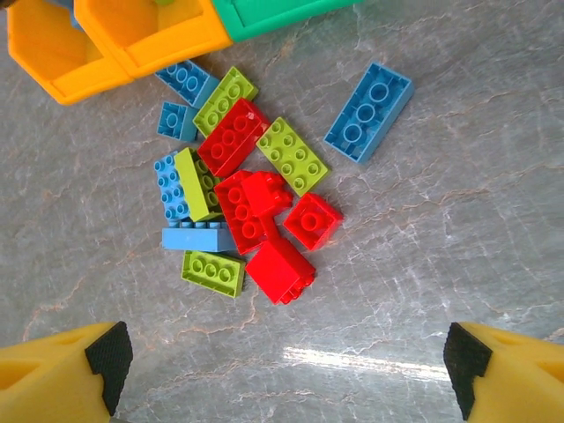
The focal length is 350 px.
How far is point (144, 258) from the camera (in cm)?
36.9
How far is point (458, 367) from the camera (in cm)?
8.7
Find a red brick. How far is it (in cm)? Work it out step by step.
Pixel: (280, 269)
Edge pixels: (261, 288), (299, 253)
Apparent size = sqrt((299 - 261)^2 + (288 - 253)^2) = 52 px
Physical size: about 4.1 cm
Depth = focal length * physical size / apparent size = 350 * 4.1 / 52 = 27.6 cm
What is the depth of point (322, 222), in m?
0.26
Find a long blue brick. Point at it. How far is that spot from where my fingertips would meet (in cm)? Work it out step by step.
Where the fingertips would meet: at (287, 338), depth: about 9.3 cm
Long blue brick: at (370, 109), depth: about 24.5 cm
Forward = object depth - fingertip depth = 24.5 - 9.3 = 15.2 cm
Right of the fingertips: about 6.0 cm
Down from the fingertips: about -10.6 cm
Straight-line distance = sqrt(forward^2 + right^2 + down^2) = sqrt(15.2^2 + 6.0^2 + (-10.6)^2) = 19.5 cm
